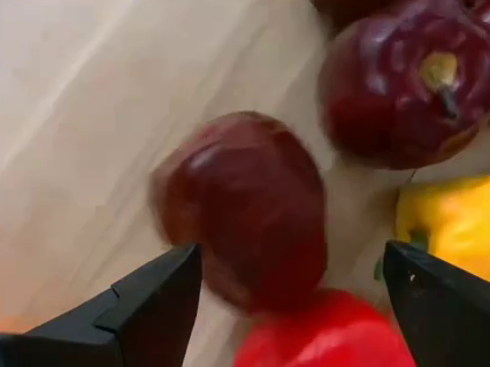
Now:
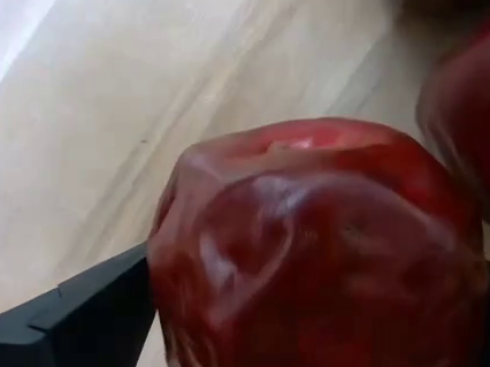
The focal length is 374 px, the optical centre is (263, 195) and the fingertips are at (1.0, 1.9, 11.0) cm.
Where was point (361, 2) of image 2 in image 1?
[307, 21]
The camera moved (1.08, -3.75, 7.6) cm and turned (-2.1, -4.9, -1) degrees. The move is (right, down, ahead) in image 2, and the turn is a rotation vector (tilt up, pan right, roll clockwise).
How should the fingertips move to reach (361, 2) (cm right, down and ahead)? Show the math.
Match in image 1: (307, 21)
Lens distortion: small
With the camera's turn undone = (307, 21) rotated by (2.1, 4.9, 1) degrees = (344, 2)
Parallax in x = 344 − 361 = -17 px
Pixels from centre = 344 − 263 = 81 px
Depth = (focal length × move right − pixels from centre × move ahead) / parallax = (374 × 1.08 − 81 × 7.6) / (-17) = (403.92 − 615.6) / (-17) = -211.68 / (-17) = 12.5 cm
Right of the camera = (x − centre x) × depth / focal length = (361 − 263) × 12.5 / 374 = 3.3 cm
Down from the camera = (y − centre y) × depth / focal length = (2 − 195) × 12.5 / 374 = -6.5 cm
From the fingertips = (right, down, depth) − fingertips = (3.3, -6.5, 12.5) − (1.0, 1.9, 11.0) = (2.3, -8.4, 1.5) cm
Between the fingers? no
